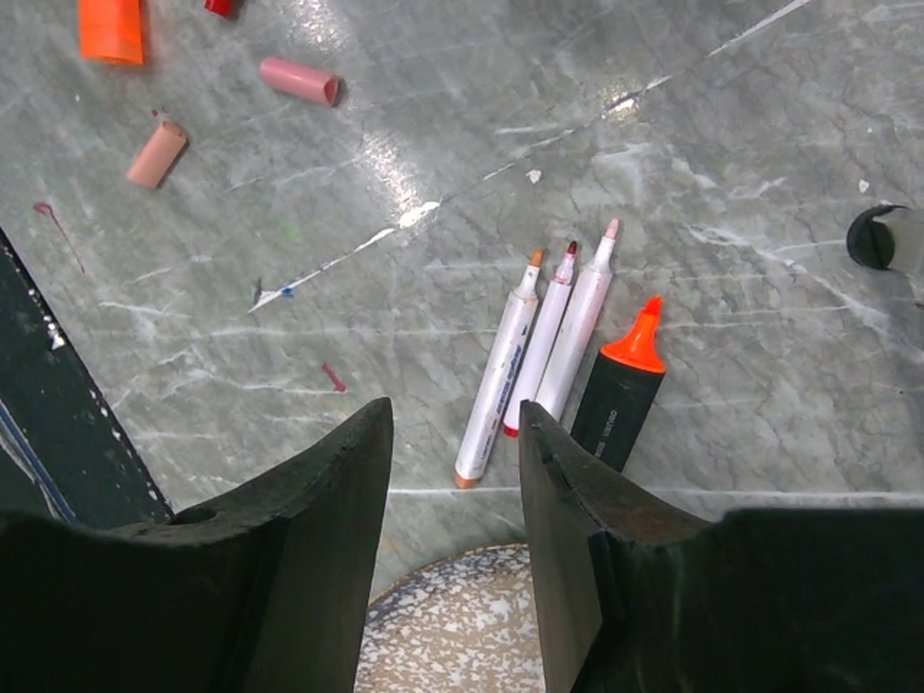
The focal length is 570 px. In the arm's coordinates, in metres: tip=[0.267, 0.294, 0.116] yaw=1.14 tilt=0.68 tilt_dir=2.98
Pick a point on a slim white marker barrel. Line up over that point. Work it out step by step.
Slim white marker barrel: at (508, 347)
Going straight down, the gripper lands at: (508, 339)
Gap right in the image ≈ 0.000 m
Gap up in the image ≈ -0.003 m
Image right, in the arm's axes = (cos(yaw), sin(yaw)) = (cos(1.14), sin(1.14)) = (0.418, 0.909)
Image up, in the arm's axes = (-sin(yaw), cos(yaw)) = (-0.909, 0.418)
Move = gap right × image right + gap up × image up = 0.000 × (0.418, 0.909) + (-0.003) × (-0.909, 0.418) = (0.003, -0.001) m
New position = tip + move = (0.267, 0.294) + (0.003, -0.001) = (0.270, 0.293) m
Length of the move = √(0.003² + (-0.001)²) = 0.003 m
Lined up before the move (within 0.02 m)? 0.003 < 0.02, so yes
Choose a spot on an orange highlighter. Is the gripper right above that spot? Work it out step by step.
Orange highlighter: at (627, 374)
Going straight down, the gripper lands at: (508, 339)
Gap right in the image ≈ 0.048 m
Gap up in the image ≈ -0.010 m
Image right, in the arm's axes = (cos(yaw), sin(yaw)) = (cos(1.14), sin(1.14)) = (0.418, 0.909)
Image up, in the arm's axes = (-sin(yaw), cos(yaw)) = (-0.909, 0.418)
Move = gap right × image right + gap up × image up = 0.048 × (0.418, 0.909) + (-0.010) × (-0.909, 0.418) = (0.029, 0.039) m
New position = tip + move = (0.267, 0.294) + (0.029, 0.039) = (0.296, 0.333) m
Length of the move = √(0.029² + 0.039²) = 0.049 m
Lined up (within 0.02 m)? 0.049 ≥ 0.02, so no
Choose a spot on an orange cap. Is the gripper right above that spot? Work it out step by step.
Orange cap: at (101, 32)
Going straight down, the gripper lands at: (508, 339)
Gap right in the image ≈ -0.175 m
Gap up in the image ≈ 0.127 m
Image right, in the arm's axes = (cos(yaw), sin(yaw)) = (cos(1.14), sin(1.14)) = (0.418, 0.909)
Image up, in the arm's axes = (-sin(yaw), cos(yaw)) = (-0.909, 0.418)
Move = gap right × image right + gap up × image up = -0.175 × (0.418, 0.909) + 0.127 × (-0.909, 0.418) = (-0.189, -0.106) m
New position = tip + move = (0.267, 0.294) + (-0.189, -0.106) = (0.078, 0.188) m
Length of the move = √((-0.189)² + (-0.106)²) = 0.217 m
Lined up (within 0.02 m)? 0.217 ≥ 0.02, so no
